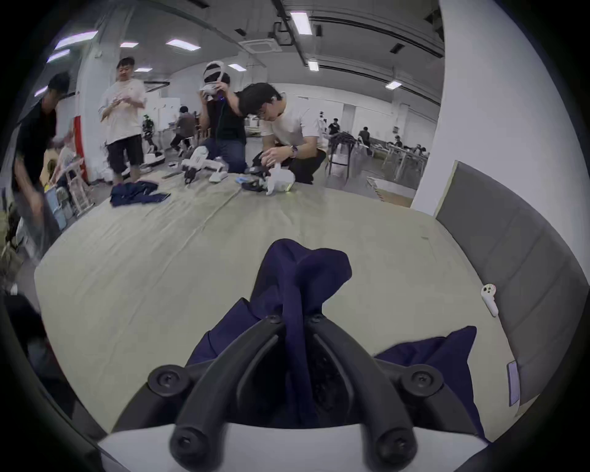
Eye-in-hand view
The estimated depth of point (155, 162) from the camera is 265.0 cm.
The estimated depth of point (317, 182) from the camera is 263.3 cm.
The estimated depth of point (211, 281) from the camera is 35.3 cm.
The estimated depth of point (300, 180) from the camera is 110.9 cm.
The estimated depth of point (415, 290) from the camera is 39.4 cm.
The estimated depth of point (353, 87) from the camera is 550.4 cm.
